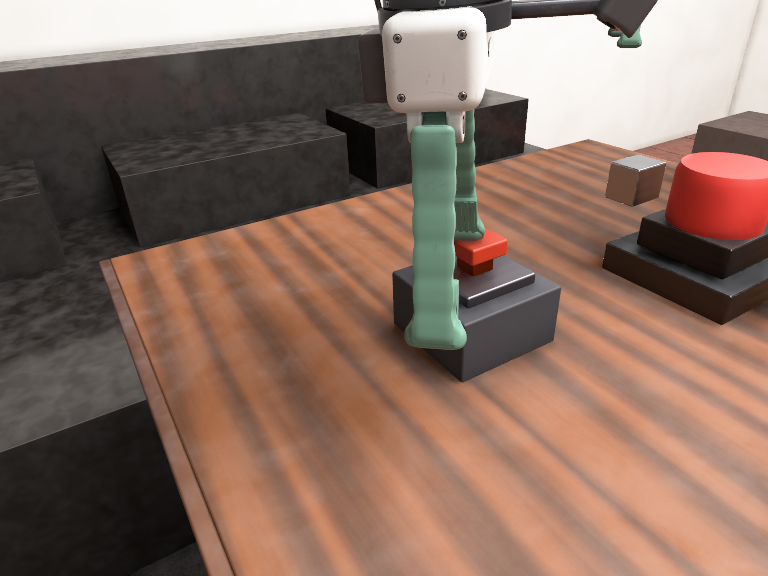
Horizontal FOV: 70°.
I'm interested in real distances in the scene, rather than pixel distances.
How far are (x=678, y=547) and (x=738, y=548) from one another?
0.105ft

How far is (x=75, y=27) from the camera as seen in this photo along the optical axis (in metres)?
1.709

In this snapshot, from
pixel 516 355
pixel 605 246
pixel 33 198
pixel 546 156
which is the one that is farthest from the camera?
pixel 33 198

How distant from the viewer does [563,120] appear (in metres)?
2.996

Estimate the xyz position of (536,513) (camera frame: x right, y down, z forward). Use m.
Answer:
(0.090, 0.133, 0.327)

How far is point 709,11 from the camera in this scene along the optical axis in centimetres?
325.0

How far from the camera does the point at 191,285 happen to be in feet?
1.897

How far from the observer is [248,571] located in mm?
302

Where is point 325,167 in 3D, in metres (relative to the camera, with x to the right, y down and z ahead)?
(-0.179, -0.369, 1.690)

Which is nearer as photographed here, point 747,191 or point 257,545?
point 257,545

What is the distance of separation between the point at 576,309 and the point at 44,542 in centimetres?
101.0

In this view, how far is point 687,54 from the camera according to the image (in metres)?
3.310

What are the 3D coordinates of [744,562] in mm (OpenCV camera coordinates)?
(193, 147, 296)

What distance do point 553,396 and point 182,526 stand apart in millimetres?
991

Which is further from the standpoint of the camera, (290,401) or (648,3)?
(290,401)

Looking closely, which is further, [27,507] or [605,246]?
[27,507]

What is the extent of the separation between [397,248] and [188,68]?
4.519ft

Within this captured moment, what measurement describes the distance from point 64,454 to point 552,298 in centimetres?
87.6

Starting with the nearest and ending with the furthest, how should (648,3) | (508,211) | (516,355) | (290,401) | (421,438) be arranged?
(648,3), (421,438), (290,401), (516,355), (508,211)

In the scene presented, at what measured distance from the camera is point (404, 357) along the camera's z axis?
1.510 ft

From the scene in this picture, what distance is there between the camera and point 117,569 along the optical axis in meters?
1.094

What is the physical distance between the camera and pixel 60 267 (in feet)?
4.644

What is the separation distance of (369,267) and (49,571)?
90.8 centimetres
